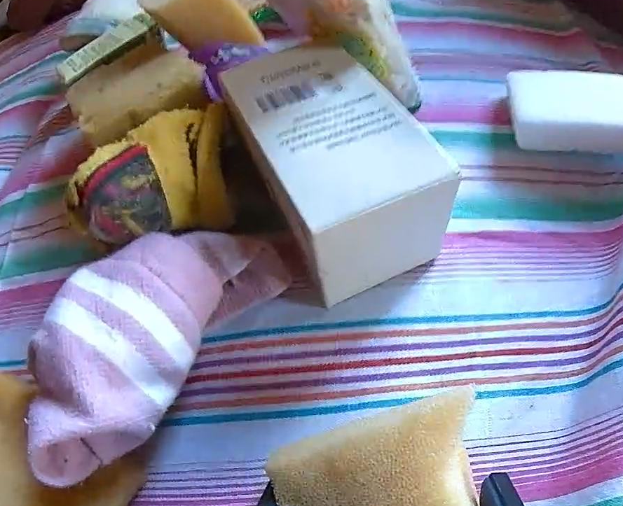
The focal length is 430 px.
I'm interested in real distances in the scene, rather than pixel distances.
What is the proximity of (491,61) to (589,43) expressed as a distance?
0.10 metres

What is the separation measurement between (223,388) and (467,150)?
15.2cm

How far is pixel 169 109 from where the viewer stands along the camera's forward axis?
0.569ft

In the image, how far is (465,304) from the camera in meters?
0.15

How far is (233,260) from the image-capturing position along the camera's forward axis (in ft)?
0.49

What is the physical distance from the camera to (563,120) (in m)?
0.17

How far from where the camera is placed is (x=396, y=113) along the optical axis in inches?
5.48

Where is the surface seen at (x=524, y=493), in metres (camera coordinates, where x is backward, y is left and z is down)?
(-0.113, -0.070, 0.077)

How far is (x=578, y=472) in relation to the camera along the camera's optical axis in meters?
0.11

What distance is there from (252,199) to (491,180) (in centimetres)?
10.5

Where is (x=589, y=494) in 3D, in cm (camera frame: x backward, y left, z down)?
(-10.3, -9.1, 7.6)

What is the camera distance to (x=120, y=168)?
5.58 inches

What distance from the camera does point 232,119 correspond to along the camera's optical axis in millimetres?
162

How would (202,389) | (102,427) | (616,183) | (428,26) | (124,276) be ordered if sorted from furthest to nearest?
1. (428,26)
2. (616,183)
3. (202,389)
4. (124,276)
5. (102,427)

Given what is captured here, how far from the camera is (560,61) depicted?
232 millimetres

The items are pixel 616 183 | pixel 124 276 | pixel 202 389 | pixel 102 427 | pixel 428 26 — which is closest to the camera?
pixel 102 427

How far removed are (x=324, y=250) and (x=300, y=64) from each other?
83mm

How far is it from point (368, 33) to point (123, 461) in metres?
0.18

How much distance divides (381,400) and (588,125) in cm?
15.4

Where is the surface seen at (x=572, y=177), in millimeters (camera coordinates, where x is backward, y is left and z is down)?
(-182, -123, -44)

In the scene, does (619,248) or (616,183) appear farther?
(616,183)
